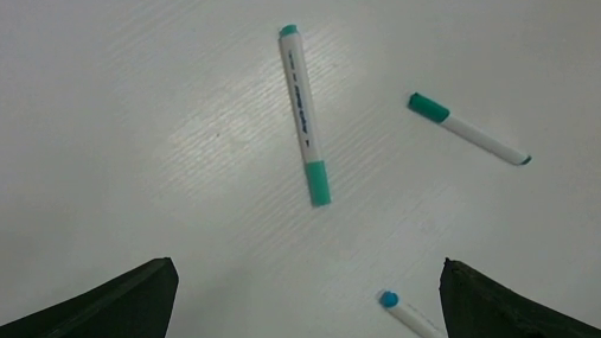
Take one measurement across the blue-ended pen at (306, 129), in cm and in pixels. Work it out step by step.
Physical size ≈ 12.3 cm
Edge pixels: (287, 26), (321, 206)
Apparent size = √((321 − 287)² + (206 − 26)²) = 183 px
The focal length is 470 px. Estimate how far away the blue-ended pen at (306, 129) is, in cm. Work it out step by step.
Distance = focal length × physical size ÷ apparent size = 470 × 12.3 ÷ 183 = 31.6 cm
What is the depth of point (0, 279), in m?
0.254
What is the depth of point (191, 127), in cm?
29.2
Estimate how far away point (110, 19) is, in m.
0.273
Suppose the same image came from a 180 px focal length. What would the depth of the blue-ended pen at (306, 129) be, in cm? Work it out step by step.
Distance = focal length × physical size ÷ apparent size = 180 × 12.3 ÷ 183 = 12.1 cm
